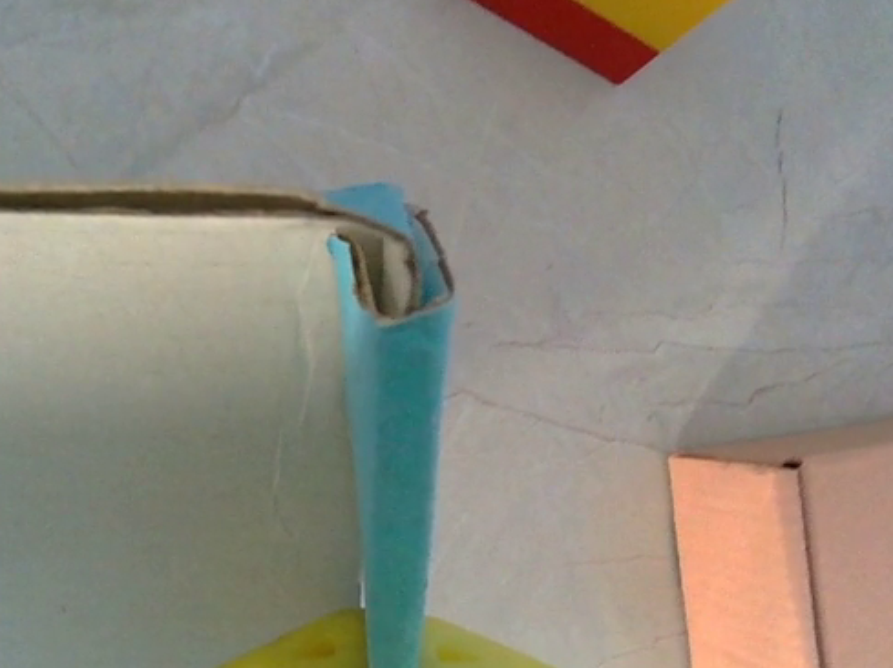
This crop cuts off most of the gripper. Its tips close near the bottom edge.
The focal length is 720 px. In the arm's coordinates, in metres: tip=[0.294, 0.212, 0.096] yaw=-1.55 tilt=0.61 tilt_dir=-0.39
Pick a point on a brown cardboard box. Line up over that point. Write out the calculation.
Brown cardboard box: pixel (822, 542)
Where the gripper would land: (297, 572)
Gap right in the picture ≈ 0.115 m
Gap up in the picture ≈ 0.005 m
Picture right, in the arm's axes = (cos(yaw), sin(yaw)) = (cos(-1.55), sin(-1.55)) = (0.021, -1.000)
Picture up, in the arm's axes = (-sin(yaw), cos(yaw)) = (1.000, 0.021)
Move = gap right × picture right + gap up × picture up = 0.115 × (0.021, -1.000) + 0.005 × (1.000, 0.021) = (0.007, -0.115) m
New position = tip + move = (0.294, 0.212) + (0.007, -0.115) = (0.301, 0.097) m
Distance to move = √(0.007² + (-0.115)²) = 0.115 m
Lined up already (within 0.02 m)? 0.115 ≥ 0.02, so no
